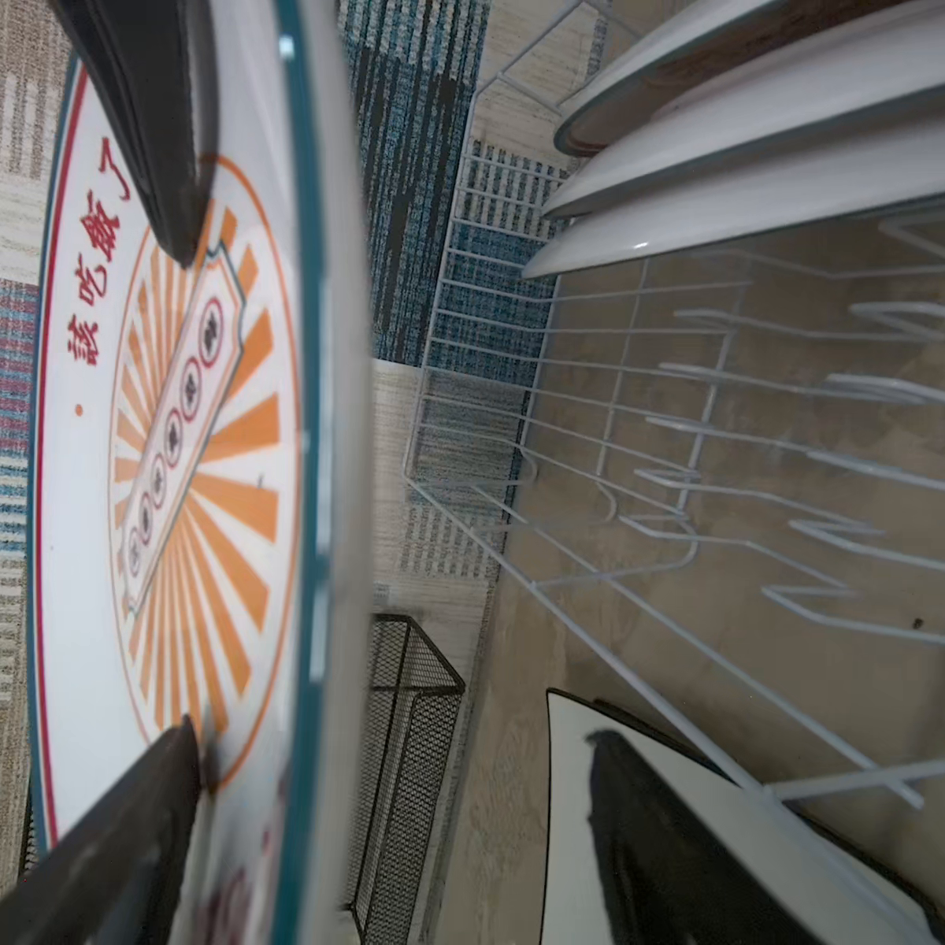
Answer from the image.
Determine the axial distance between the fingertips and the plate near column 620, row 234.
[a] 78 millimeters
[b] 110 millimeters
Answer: b
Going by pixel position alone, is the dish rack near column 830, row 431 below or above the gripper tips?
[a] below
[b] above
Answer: b
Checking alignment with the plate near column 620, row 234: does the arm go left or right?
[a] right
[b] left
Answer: a
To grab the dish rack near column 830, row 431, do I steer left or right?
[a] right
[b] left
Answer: a
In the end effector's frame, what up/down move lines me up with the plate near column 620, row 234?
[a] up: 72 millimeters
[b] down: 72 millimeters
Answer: a
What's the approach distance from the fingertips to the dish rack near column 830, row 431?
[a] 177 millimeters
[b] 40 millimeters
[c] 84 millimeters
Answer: a
